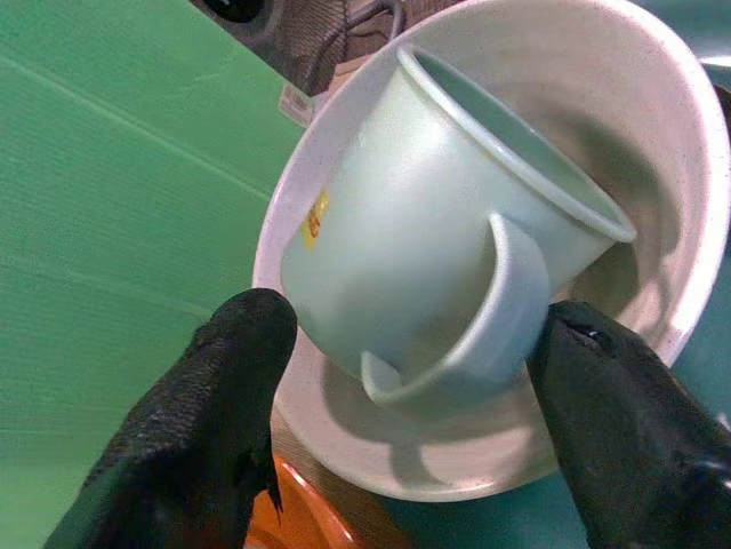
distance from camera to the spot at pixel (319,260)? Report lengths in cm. 12.9 cm
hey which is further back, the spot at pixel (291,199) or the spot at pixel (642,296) the spot at pixel (291,199)
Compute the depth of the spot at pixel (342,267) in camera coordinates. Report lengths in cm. 12.2 cm
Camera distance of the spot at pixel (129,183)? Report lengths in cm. 23.4 cm
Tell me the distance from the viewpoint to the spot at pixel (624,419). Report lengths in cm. 6.6 cm
